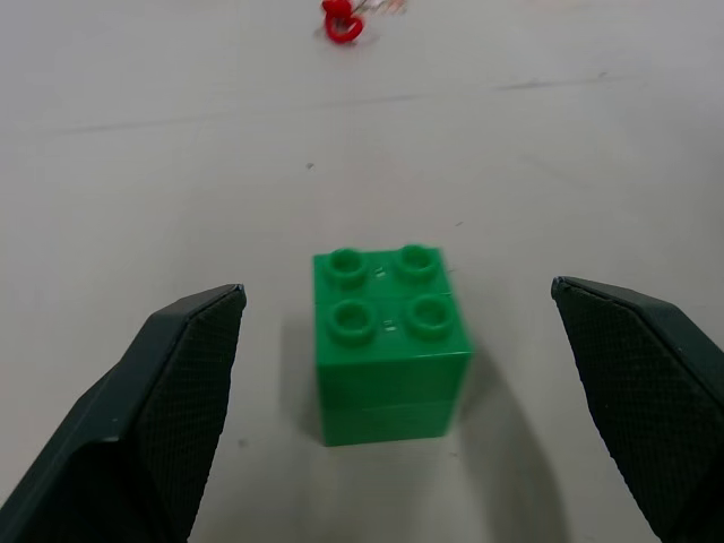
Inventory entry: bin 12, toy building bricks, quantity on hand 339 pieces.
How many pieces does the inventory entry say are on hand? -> The entry says 339 pieces are on hand.
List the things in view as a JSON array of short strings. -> ["green toy brick", "red looped object", "two black gripper fingers", "pale tabletop"]
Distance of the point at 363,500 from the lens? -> 4.1 in
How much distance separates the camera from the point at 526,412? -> 4.6 in
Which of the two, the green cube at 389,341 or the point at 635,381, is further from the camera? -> the green cube at 389,341
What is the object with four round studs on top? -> A toy building brick
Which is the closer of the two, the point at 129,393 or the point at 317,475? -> the point at 129,393
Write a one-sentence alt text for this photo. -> A robot gripper's two open fingers sit on either side of a toy building block on a pale, marked surface.
